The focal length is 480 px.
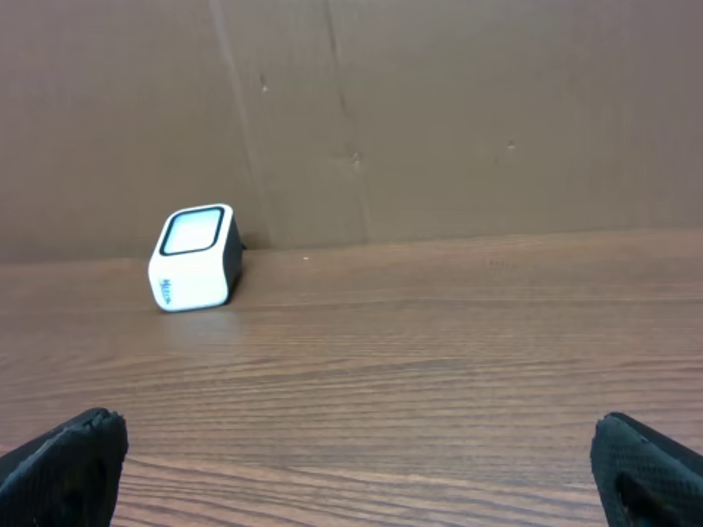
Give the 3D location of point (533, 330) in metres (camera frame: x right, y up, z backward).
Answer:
(0.163, -0.059, -0.417)

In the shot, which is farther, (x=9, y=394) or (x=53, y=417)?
(x=9, y=394)

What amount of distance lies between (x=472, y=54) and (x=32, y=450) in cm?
54.7

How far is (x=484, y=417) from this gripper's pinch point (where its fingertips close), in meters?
0.270

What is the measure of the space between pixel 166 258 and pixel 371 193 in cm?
26.4

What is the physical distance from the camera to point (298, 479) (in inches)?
12.54

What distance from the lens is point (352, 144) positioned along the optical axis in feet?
1.974

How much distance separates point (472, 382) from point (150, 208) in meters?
0.572

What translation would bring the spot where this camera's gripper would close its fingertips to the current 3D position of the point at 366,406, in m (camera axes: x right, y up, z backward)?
(0.009, -0.076, -0.274)

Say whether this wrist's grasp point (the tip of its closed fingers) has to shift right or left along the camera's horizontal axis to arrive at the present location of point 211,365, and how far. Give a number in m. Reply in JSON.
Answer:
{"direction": "left", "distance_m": 0.135}

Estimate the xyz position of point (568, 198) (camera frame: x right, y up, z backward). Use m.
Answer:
(0.263, 0.079, -0.563)

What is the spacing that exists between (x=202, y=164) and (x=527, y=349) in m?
0.500

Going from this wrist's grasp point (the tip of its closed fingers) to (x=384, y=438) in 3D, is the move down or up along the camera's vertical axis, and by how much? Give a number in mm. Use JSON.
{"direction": "down", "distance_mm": 90}

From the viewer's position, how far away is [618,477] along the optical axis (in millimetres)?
84

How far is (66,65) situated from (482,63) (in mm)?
558

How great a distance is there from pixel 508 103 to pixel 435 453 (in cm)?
39.7

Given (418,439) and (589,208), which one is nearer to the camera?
(418,439)

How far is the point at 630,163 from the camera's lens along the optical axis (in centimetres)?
52.8

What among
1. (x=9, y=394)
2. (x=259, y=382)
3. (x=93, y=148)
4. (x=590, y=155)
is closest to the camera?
(x=259, y=382)

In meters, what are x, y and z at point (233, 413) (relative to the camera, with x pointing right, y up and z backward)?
(-0.095, -0.122, -0.389)

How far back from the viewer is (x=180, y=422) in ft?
1.279

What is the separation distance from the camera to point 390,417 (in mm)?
353

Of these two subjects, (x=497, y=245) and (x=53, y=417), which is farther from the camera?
(x=497, y=245)

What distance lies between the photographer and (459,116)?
0.553 meters

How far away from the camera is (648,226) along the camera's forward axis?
554mm

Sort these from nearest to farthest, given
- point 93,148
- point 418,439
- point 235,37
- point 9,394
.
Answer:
point 418,439, point 9,394, point 235,37, point 93,148

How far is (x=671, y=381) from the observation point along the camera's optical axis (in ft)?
1.095
